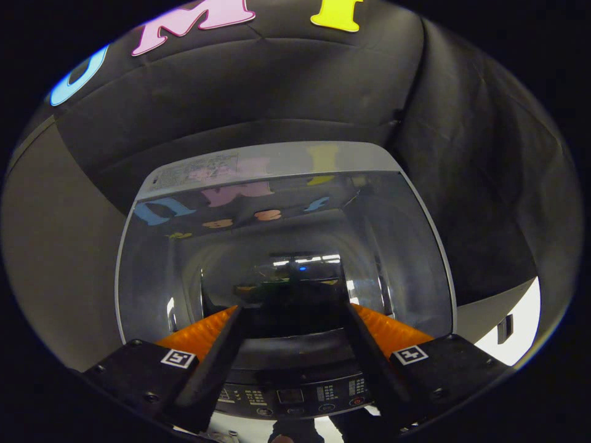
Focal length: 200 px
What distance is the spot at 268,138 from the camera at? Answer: 63.9 centimeters
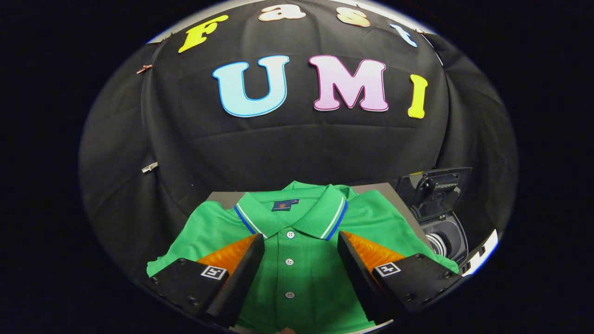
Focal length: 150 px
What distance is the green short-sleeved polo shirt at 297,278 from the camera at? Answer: 11.9 centimeters
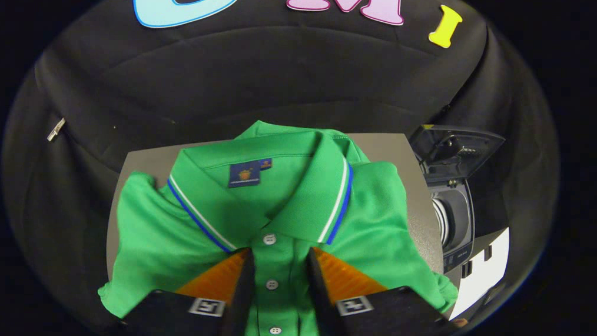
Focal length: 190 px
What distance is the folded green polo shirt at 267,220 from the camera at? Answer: 14.4 centimeters
